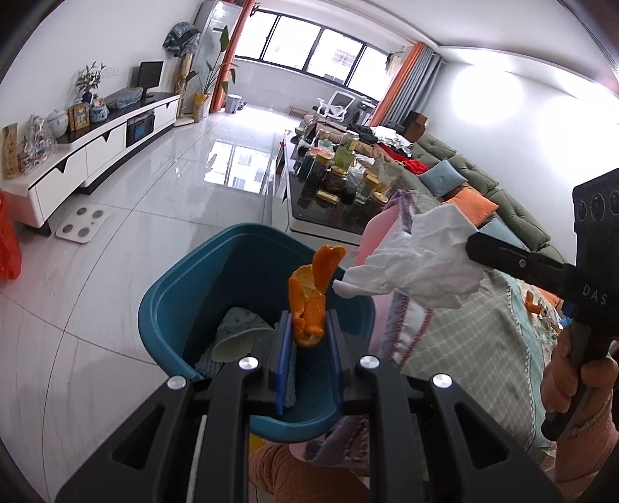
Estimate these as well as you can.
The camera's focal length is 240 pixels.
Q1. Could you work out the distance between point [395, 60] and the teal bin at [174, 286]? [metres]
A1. About 4.975 m

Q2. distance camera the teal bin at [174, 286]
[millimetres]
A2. About 194 mm

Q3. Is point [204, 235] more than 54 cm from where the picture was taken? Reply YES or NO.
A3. YES

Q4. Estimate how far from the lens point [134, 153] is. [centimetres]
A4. About 140.4 cm

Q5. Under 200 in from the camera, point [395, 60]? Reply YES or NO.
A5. YES

